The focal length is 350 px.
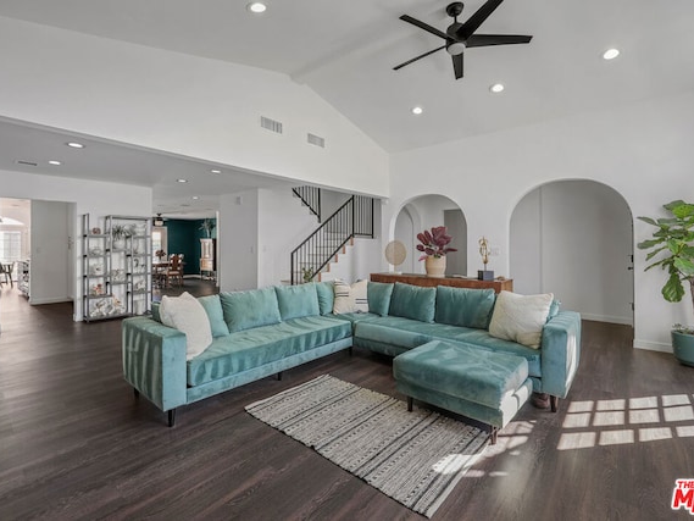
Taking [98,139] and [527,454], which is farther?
[98,139]

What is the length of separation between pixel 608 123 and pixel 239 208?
6641mm

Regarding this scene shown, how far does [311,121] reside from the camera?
5.79 metres

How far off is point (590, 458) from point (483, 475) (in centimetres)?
78

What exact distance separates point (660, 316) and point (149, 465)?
19.2ft

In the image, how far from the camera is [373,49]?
4355mm

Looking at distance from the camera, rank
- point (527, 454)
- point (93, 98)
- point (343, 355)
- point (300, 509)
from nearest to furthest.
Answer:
point (300, 509) → point (527, 454) → point (93, 98) → point (343, 355)

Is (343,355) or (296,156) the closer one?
(343,355)

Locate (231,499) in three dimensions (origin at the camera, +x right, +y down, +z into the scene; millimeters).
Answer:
(-633, 1302, 1920)

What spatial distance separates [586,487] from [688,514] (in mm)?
440

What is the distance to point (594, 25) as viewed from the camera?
12.1 feet

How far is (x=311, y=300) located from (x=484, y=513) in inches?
121

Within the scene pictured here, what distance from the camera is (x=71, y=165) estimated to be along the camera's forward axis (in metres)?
5.11

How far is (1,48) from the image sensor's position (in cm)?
295

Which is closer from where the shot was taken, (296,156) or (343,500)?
(343,500)

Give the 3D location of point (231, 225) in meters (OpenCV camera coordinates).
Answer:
(-2.64, -0.80, 8.00)

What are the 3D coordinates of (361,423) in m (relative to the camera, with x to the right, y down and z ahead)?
(0.11, 1.24, 2.69)

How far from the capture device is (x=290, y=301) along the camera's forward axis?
14.2 feet

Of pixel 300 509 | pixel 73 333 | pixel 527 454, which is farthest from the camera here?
pixel 73 333

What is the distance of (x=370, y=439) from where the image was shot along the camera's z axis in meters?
2.49

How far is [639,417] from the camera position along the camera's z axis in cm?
286

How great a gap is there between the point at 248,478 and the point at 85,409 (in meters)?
1.78

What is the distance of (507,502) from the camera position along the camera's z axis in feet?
6.28
